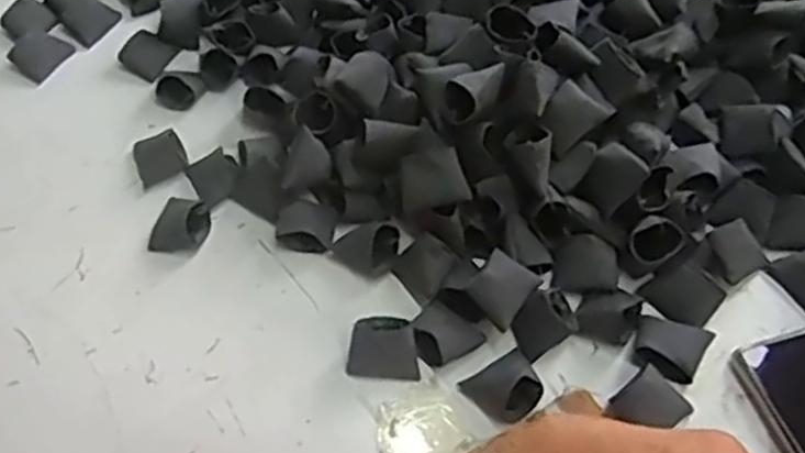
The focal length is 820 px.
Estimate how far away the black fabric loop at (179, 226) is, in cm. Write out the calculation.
Opposite edges: (152, 227), (211, 227)
Actual size ≈ 4.1 cm
Size in the image = 211 - 152 = 59 px
Distance = focal length × actual size / size in the image = 820 × 4.1 / 59 = 57.0 cm
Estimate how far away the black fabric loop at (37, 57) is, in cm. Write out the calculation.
Opposite edges: (20, 74), (60, 38)
Actual size ≈ 4.4 cm
Size in the image = √((60 - 20)² + (74 - 38)²) = 54 px
Distance = focal length × actual size / size in the image = 820 × 4.4 / 54 = 66.8 cm
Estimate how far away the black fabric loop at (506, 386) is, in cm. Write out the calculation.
Opposite edges: (470, 400), (530, 363)
Actual size ≈ 4.2 cm
Size in the image = √((530 - 470)² + (400 - 363)²) = 70 px
Distance = focal length × actual size / size in the image = 820 × 4.2 / 70 = 49.2 cm
